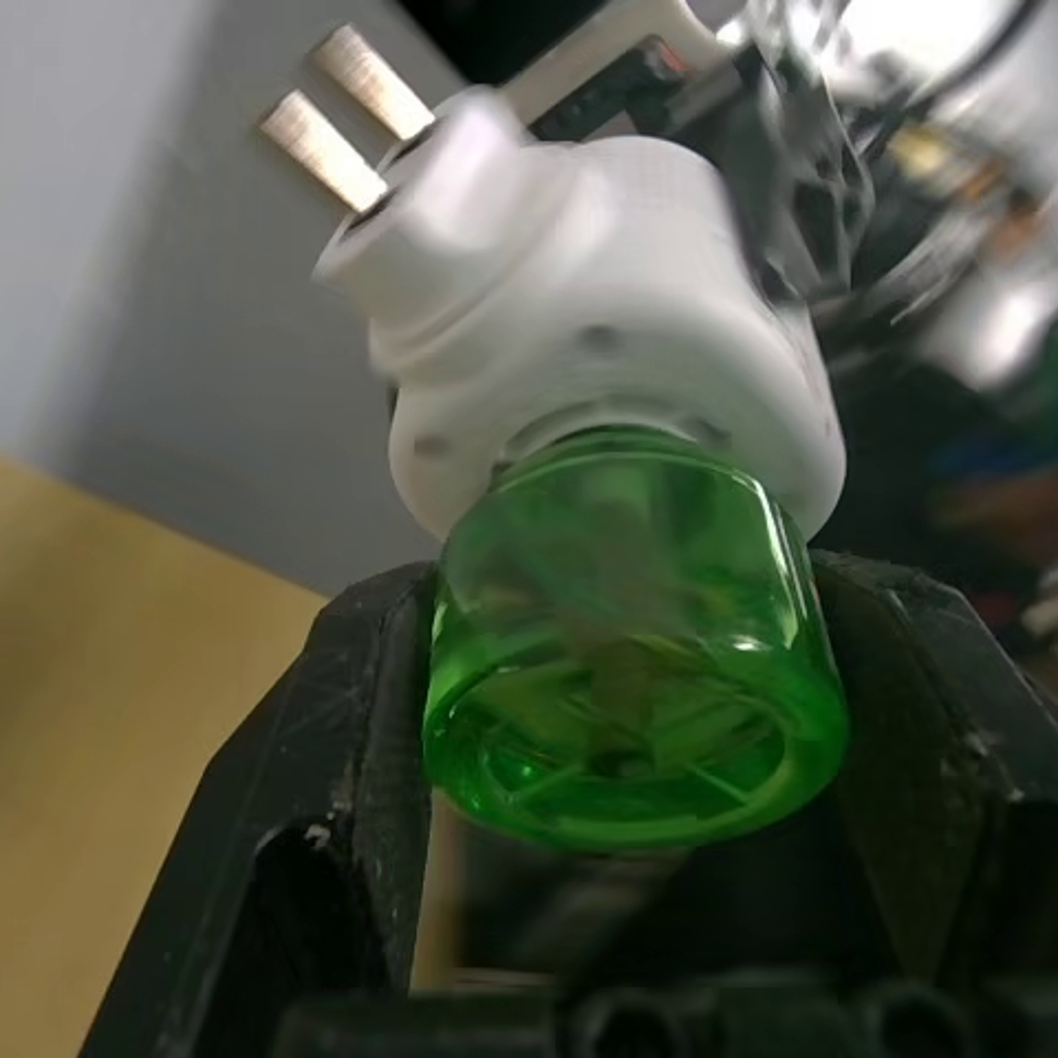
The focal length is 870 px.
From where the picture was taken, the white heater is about 9.4 centimeters away.
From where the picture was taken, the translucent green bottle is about 7.9 centimeters away.
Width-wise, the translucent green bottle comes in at 3.9 centimeters.
